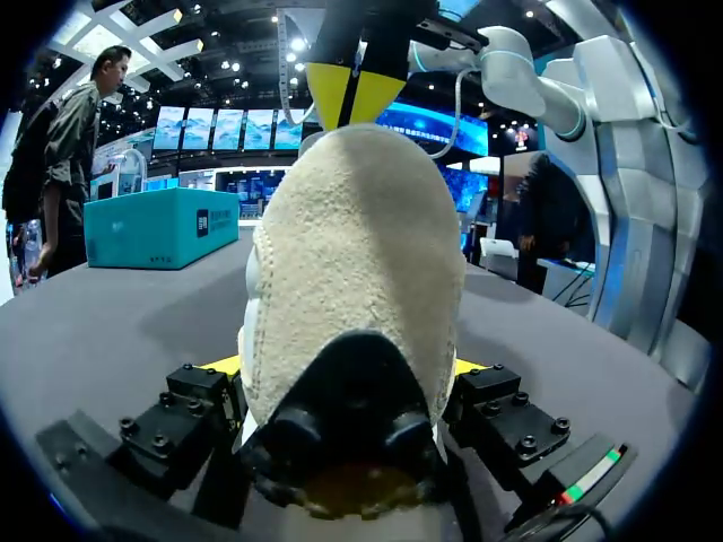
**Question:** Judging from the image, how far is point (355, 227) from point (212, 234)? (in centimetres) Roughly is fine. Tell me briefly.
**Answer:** The actual distance between point (355, 227) and point (212, 234) is close to 52 centimetres.

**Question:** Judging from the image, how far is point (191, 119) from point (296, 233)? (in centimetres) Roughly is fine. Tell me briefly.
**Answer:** The actual distance between point (191, 119) and point (296, 233) is close to 614 centimetres.

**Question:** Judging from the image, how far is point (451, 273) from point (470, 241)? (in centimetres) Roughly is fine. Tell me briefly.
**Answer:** The actual distance between point (451, 273) and point (470, 241) is close to 282 centimetres.

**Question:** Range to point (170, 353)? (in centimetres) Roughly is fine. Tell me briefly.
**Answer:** In this image, the depth of point (170, 353) is roughly 13 centimetres.

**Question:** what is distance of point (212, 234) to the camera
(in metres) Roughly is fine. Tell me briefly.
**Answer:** The depth of point (212, 234) is 0.47 metres.

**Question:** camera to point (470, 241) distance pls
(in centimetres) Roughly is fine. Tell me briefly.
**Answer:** Point (470, 241) appears at a camera distance of 253 centimetres.

